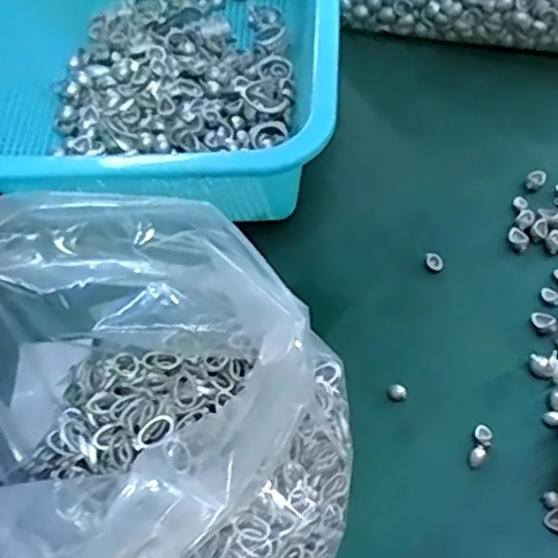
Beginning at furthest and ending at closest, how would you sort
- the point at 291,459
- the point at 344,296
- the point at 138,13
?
the point at 138,13, the point at 344,296, the point at 291,459

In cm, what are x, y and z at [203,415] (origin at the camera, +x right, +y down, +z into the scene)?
(-3.0, 5.8, 27.3)

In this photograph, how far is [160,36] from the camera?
0.463m

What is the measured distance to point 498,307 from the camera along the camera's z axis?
32.6 centimetres

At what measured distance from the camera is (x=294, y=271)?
0.352 meters

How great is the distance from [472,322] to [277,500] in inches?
5.41

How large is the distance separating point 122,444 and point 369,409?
11.0 cm

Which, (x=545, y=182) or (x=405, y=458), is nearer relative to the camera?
(x=405, y=458)

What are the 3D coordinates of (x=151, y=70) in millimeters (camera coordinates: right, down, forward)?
(-72, -122, 441)

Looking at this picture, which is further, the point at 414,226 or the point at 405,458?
the point at 414,226

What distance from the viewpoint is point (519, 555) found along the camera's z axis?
0.251 metres

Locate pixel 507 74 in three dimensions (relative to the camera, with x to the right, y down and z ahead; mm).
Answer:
(149, -130, 419)

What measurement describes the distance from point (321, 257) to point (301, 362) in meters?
0.079

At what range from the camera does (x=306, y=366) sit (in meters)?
0.299

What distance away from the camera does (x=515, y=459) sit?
0.908 ft

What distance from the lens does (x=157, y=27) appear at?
47.0 centimetres

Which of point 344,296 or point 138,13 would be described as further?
point 138,13

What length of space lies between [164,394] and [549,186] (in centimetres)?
24.4

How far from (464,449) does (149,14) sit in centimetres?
35.5

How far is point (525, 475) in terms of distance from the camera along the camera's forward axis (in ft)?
0.891

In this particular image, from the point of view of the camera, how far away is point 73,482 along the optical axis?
0.900ft

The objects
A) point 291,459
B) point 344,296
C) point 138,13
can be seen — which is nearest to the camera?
point 291,459
